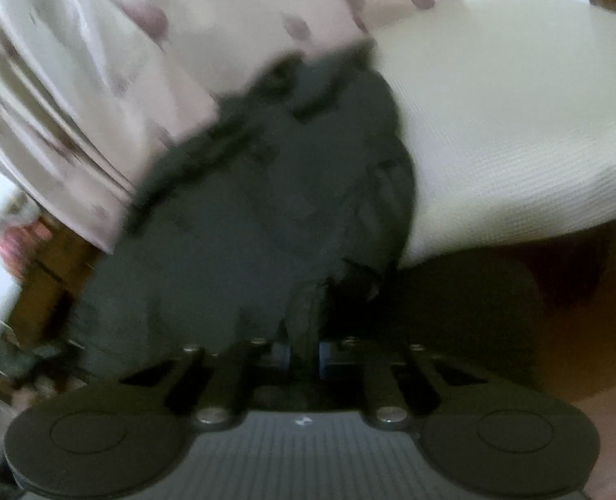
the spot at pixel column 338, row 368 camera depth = 3 in
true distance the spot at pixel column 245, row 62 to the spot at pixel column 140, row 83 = 13 in
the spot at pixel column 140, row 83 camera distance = 27 in
